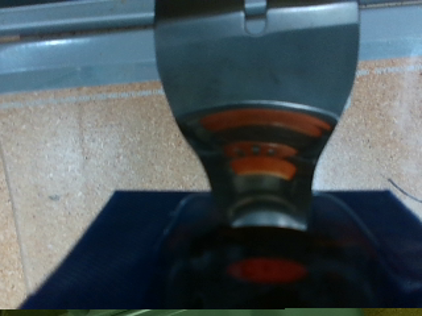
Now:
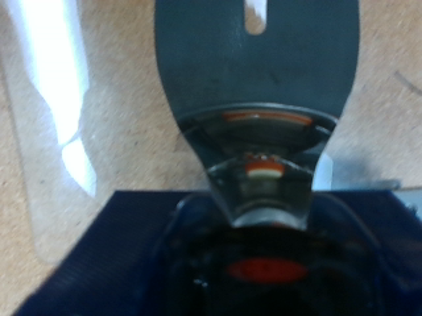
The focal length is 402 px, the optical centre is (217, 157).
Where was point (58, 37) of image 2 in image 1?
[66, 151]
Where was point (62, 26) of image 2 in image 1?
[70, 142]
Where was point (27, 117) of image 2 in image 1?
[34, 225]
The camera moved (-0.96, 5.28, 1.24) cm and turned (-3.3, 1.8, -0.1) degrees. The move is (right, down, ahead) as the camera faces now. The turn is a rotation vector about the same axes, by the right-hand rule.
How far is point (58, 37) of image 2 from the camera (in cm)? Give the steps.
In image 1: (66, 151)
Lens distortion: small
Corrected for the turn = (66, 151) rotated by (3.3, -1.8, 0.1) degrees = (51, 127)
Parallax in y = 127 - 37 = 90 px
Pixels from centre = 127 - 157 = -30 px
Depth = (focal length * move down - pixels from centre * move ahead) / parallax = (402 * 5.28 - (-30) * 1.24) / 90 = (2122.56 - (-37.2)) / 90 = 2159.76 / 90 = 24.0 cm
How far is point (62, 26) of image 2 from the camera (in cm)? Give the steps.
In image 1: (70, 142)
Lens distortion: small
Corrected for the turn = (70, 142) rotated by (3.3, -1.8, 0.1) degrees = (55, 118)
Parallax in y = 118 - 26 = 92 px
Pixels from centre = 118 - 157 = -39 px
Depth = (focal length * move down - pixels from centre * move ahead) / parallax = (402 * 5.28 - (-39) * 1.24) / 92 = (2122.56 - (-48.36)) / 92 = 2170.92 / 92 = 23.6 cm
